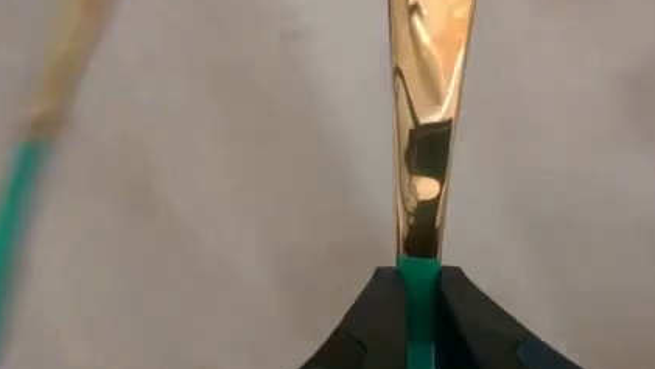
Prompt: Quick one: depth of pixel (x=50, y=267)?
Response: Pixel (x=50, y=267) sits about 21.8 cm away.

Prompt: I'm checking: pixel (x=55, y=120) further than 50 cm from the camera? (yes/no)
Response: no

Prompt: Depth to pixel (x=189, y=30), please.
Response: The camera is 22.0 cm from pixel (x=189, y=30).

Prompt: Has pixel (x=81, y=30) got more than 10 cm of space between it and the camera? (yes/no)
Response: yes

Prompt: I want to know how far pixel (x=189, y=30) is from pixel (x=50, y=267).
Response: That's roughly 11.4 cm.

